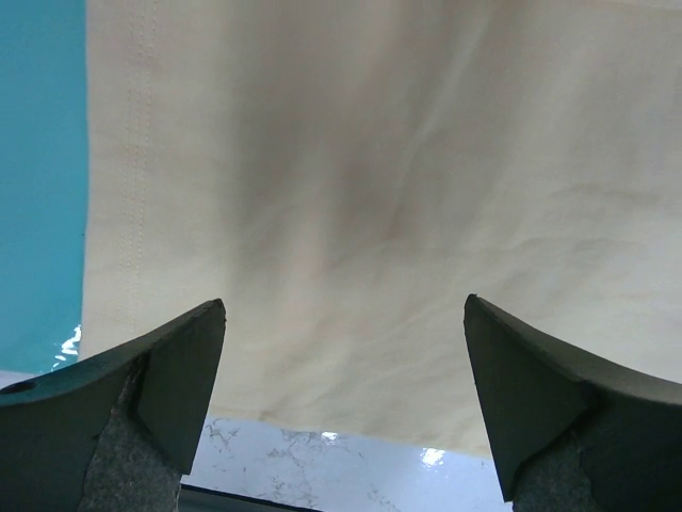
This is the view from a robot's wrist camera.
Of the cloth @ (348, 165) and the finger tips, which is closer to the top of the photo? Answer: the cloth @ (348, 165)
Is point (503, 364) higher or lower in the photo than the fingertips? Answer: lower
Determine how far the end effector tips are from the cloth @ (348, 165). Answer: 5.2 cm
